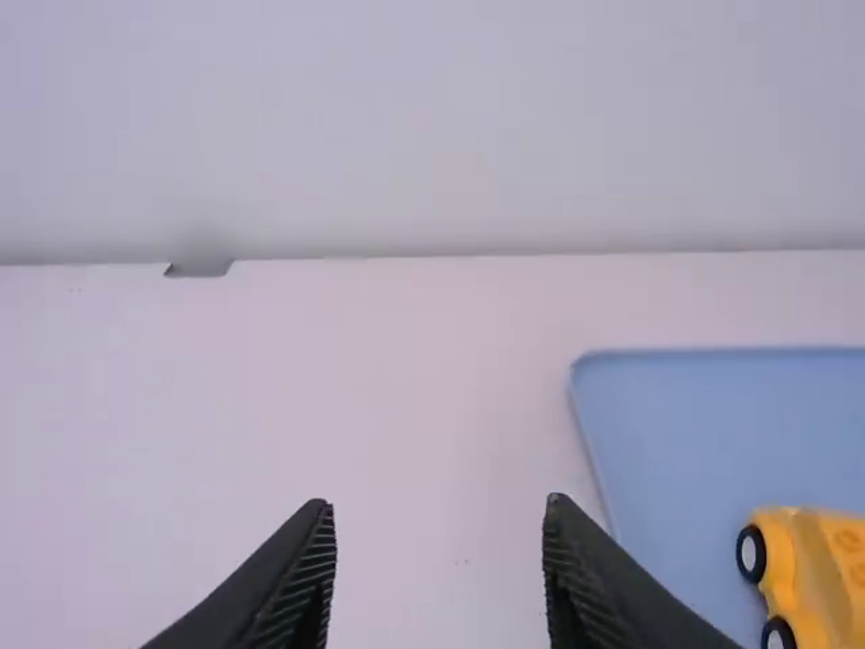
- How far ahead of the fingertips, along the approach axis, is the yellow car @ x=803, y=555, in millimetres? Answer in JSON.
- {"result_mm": 113}
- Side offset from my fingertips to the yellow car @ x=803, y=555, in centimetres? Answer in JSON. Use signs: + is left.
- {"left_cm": -17.9}
